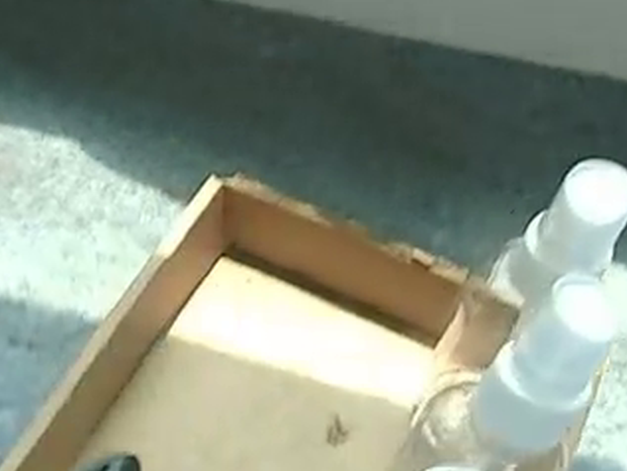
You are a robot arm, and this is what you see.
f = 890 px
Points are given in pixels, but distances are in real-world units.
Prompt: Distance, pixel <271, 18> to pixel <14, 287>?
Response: 7.7 inches

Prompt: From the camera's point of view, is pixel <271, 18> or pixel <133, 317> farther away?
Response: Pixel <271, 18>

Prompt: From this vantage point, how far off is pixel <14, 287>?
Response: 13.6 inches

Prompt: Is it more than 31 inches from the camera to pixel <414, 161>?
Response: No

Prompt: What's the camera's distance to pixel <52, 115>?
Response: 15.9 inches

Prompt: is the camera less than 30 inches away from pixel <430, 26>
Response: Yes

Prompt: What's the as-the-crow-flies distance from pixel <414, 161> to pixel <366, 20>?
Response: 3.5 inches

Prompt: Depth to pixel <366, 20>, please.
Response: 17.9 inches

